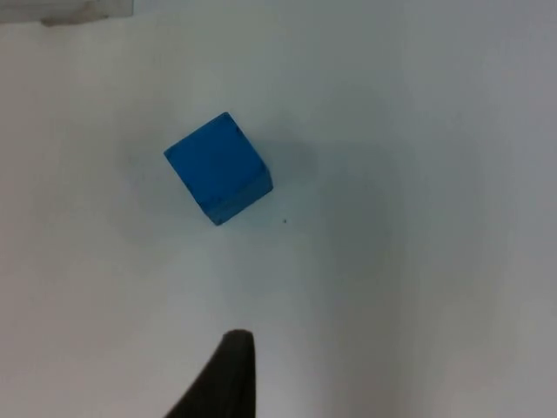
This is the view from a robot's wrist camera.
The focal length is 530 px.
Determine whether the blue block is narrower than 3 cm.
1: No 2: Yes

1: No

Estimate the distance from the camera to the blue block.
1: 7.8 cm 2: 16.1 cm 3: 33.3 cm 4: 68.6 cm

3: 33.3 cm

